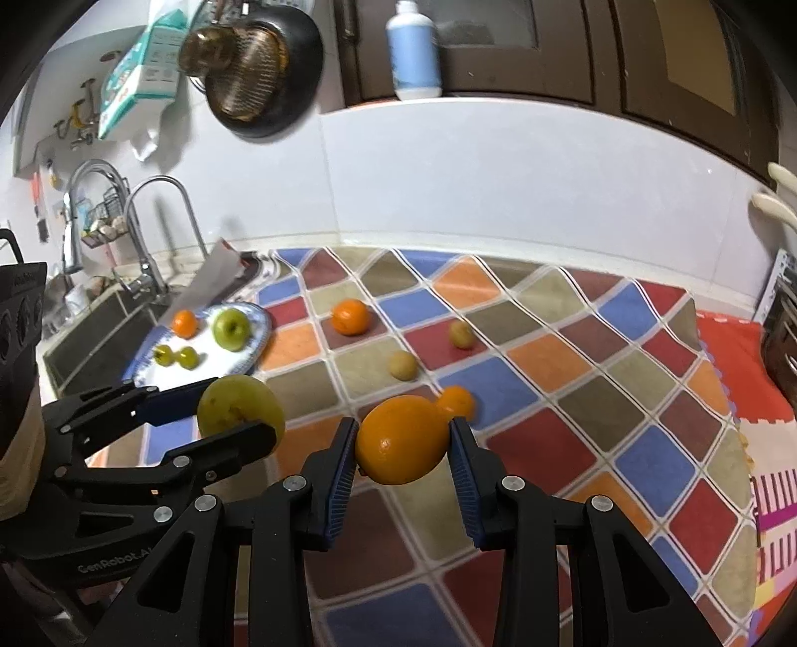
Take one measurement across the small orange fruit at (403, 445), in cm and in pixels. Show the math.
True size ~ 3.2 cm
Opposite edges: (382, 402), (419, 478)
Size in pixels = sqrt((419 - 382)**2 + (478 - 402)**2) = 85 px
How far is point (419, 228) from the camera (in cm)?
40.4
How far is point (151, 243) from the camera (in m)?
0.608
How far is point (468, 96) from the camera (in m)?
0.305
